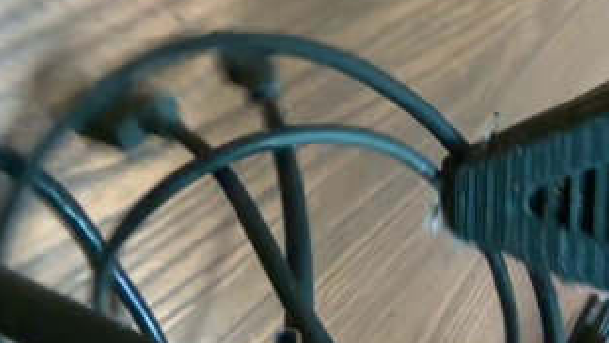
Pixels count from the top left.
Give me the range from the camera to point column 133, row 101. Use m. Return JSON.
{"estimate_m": 0.156}
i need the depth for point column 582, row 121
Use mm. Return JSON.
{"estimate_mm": 123}
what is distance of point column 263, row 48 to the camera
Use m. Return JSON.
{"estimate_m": 0.189}
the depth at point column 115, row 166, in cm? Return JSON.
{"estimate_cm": 15.5}
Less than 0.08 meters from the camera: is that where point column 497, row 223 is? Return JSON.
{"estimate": false}
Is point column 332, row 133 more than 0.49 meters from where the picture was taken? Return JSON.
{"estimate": false}
